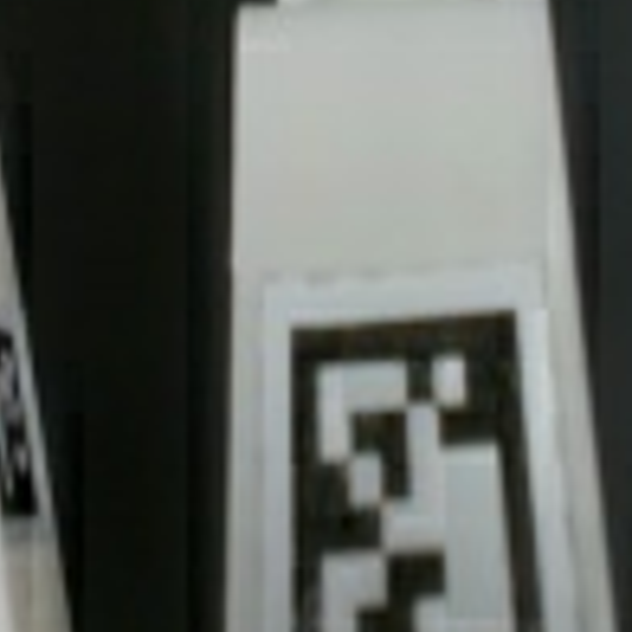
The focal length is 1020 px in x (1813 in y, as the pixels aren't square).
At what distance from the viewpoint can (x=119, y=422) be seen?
0.19 metres

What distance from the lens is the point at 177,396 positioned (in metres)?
0.19

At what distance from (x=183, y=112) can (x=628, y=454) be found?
9.1cm

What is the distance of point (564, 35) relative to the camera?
0.19m

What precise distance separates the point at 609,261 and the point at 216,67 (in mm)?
78

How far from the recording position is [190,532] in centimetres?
19.1

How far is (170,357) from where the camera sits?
0.19 meters

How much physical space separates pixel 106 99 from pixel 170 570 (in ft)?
0.17

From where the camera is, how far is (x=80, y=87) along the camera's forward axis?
0.644 feet

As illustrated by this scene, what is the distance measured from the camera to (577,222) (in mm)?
191

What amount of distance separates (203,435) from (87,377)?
0.90 inches

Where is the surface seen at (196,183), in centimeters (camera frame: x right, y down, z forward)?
(-2.3, -1.4, 19.4)

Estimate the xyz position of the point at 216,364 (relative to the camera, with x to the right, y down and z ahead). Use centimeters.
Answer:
(-1.9, 0.5, 19.2)

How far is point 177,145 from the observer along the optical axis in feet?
0.64

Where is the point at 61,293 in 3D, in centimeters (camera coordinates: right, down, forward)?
(-4.8, -0.2, 19.4)

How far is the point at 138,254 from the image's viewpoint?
7.64 inches
